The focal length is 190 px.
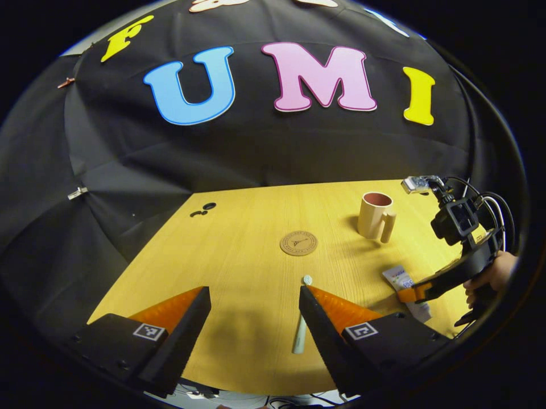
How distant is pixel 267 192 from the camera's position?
2.254 ft

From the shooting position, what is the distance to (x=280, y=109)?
50.8 cm

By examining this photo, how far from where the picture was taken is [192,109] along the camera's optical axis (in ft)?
1.553

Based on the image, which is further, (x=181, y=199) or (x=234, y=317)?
(x=181, y=199)

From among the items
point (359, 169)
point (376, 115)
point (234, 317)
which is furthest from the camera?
point (359, 169)

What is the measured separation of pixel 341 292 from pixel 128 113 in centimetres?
88.2

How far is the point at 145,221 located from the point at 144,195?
0.140 m

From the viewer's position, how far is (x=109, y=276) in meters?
0.489

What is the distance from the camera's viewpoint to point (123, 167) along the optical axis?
1.789ft

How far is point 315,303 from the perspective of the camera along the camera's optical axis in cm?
11.0

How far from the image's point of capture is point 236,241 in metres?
0.449

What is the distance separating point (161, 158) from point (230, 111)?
1.081ft

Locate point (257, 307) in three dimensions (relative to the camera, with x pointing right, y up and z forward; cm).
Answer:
(-2.3, -20.3, 27.1)

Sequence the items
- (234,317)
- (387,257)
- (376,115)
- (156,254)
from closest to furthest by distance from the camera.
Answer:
(234,317), (387,257), (156,254), (376,115)

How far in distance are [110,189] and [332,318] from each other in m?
0.834

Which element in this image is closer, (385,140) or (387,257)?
(387,257)

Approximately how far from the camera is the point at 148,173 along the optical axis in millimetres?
602

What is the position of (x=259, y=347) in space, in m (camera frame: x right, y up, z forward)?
(-0.013, -0.247, 0.195)

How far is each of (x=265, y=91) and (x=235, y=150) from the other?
0.254 meters

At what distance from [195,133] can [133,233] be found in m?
0.556

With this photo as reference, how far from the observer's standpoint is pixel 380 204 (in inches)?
16.04

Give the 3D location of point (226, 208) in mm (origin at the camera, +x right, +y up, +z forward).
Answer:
(-161, -14, 611)
